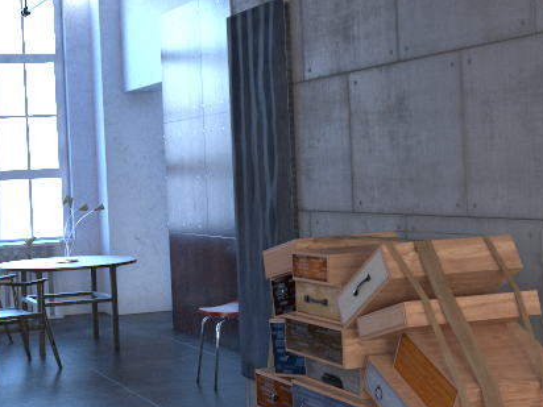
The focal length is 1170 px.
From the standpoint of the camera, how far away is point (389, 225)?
18.1 ft

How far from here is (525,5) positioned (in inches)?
177

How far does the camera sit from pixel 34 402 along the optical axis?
8.11 metres

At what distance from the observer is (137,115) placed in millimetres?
13086

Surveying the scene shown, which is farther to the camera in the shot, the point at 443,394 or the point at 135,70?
the point at 135,70

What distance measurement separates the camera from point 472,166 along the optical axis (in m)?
4.88

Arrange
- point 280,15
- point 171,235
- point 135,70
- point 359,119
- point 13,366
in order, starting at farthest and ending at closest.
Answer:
point 135,70
point 171,235
point 13,366
point 280,15
point 359,119

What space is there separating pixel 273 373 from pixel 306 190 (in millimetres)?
1397

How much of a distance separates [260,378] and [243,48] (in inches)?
93.8

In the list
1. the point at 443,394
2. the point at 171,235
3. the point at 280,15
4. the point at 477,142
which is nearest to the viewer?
the point at 443,394

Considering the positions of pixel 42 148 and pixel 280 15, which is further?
pixel 42 148

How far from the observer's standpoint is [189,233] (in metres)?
11.1

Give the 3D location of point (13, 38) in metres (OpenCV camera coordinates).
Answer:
(-2.92, -1.87, 13.02)

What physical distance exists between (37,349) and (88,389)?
2.20m

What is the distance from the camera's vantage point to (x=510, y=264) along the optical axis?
414 cm

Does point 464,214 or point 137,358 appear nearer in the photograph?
point 464,214

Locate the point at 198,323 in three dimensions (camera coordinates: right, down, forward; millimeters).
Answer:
(-694, 1134, 11029)

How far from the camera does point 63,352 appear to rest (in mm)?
10375

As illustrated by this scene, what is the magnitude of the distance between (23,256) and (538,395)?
952 cm

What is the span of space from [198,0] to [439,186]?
591 cm

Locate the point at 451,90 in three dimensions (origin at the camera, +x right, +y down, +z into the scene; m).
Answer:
(0.75, -0.48, 4.99)

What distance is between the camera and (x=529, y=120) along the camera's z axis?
4.52 metres

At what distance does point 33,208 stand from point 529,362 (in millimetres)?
9787
